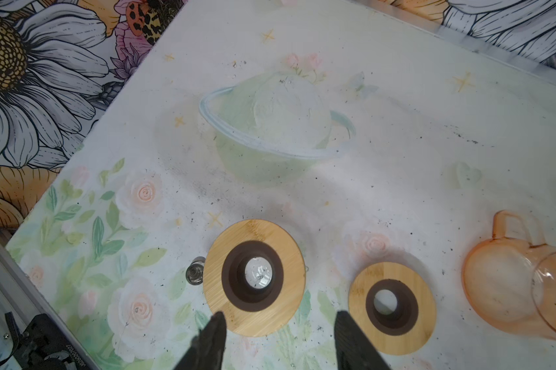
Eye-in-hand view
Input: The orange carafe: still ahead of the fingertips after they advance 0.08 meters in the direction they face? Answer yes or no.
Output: yes
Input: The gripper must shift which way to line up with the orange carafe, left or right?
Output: right
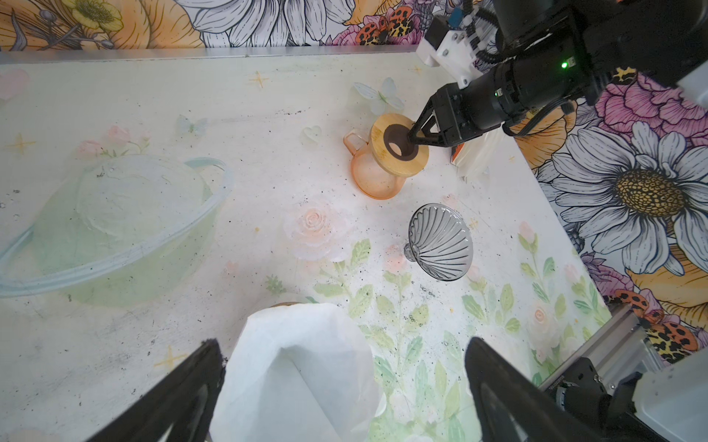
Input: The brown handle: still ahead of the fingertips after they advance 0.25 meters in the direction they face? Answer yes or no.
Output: yes
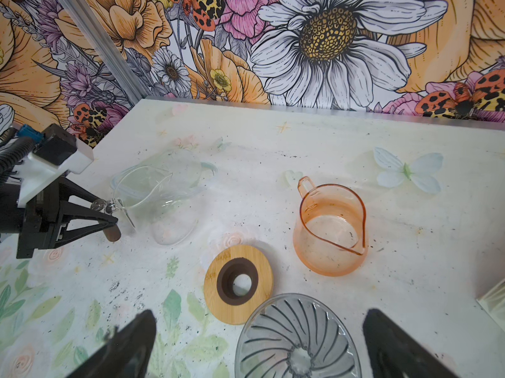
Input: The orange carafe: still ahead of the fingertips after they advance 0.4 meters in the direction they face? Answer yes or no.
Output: no
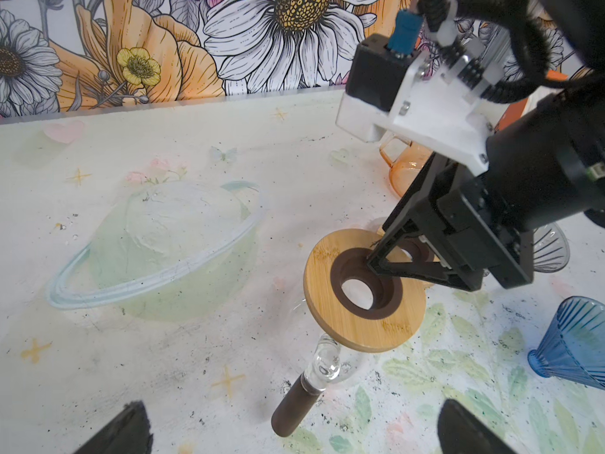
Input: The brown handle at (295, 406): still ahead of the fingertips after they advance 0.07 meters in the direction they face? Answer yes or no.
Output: yes
